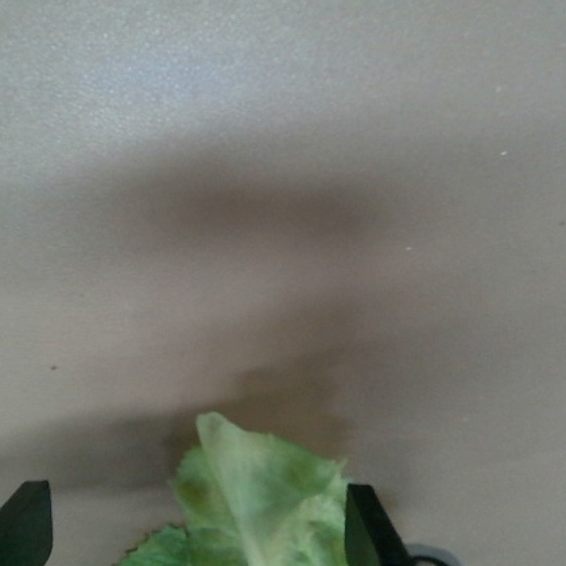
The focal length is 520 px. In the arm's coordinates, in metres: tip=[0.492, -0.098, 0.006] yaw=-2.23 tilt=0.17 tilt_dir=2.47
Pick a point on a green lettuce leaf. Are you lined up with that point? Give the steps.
Green lettuce leaf: at (255, 537)
Where the gripper would land: (204, 492)
Error right in the image ~ 0.017 m
Error up in the image ~ -0.004 m
Image right, in the arm's axes = (cos(yaw), sin(yaw)) = (cos(-2.23), sin(-2.23)) = (-0.612, -0.790)
Image up, in the arm's axes = (-sin(yaw), cos(yaw)) = (0.790, -0.612)
Move = error right * image right + error up * image up = 0.017 * (-0.612, -0.790) + (-0.004) * (0.790, -0.612) = (-0.014, -0.011) m
Target = tip + move = (0.492, -0.098) + (-0.014, -0.011) = (0.478, -0.109) m
Distance to move = sqrt((-0.014)**2 + (-0.011)**2) = 0.018 m
Lined up (within 0.02 m)? 0.018 < 0.02, so yes
